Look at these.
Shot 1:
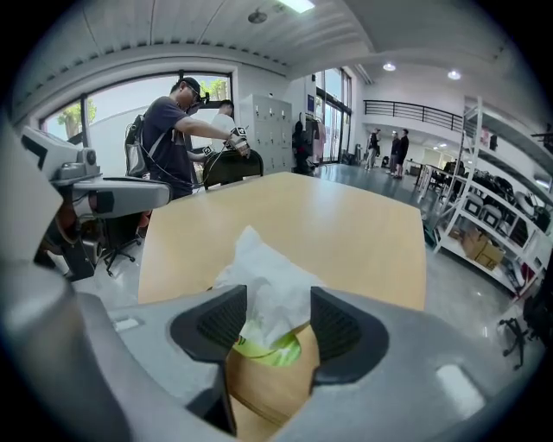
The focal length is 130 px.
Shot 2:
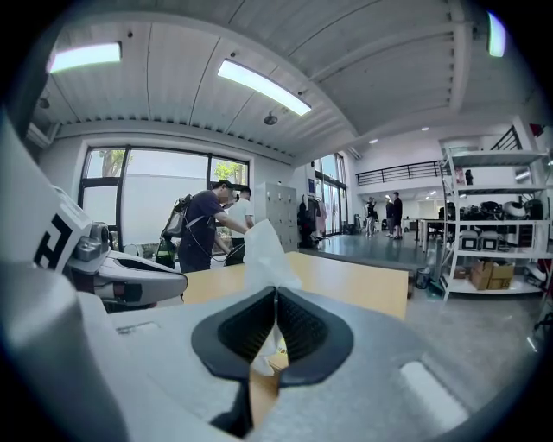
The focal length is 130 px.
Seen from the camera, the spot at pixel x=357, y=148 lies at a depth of 448cm.
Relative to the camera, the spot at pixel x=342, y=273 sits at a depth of 72cm.
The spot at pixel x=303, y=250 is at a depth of 324cm.
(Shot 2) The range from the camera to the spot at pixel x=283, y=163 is 322cm.
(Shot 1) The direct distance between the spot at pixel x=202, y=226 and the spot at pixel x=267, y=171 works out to 208cm.
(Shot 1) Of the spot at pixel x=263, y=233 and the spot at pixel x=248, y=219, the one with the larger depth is the spot at pixel x=248, y=219.
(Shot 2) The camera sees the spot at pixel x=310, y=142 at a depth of 259cm.
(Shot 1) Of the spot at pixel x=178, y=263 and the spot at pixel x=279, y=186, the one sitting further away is the spot at pixel x=279, y=186.
